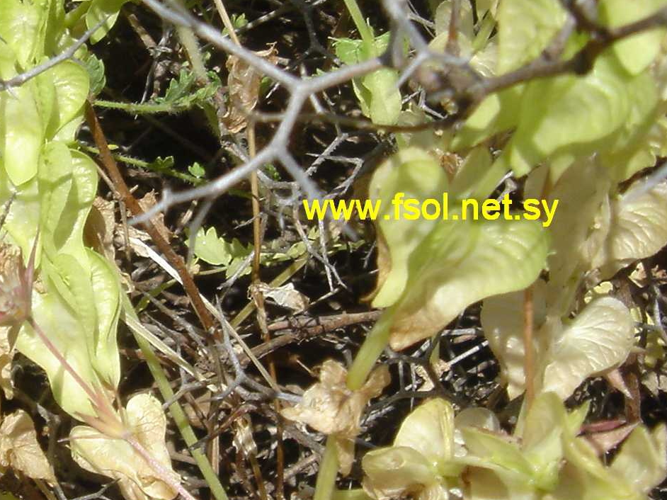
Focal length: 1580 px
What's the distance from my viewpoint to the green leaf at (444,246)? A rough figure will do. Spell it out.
Seven inches
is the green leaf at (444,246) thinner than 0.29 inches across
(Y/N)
N
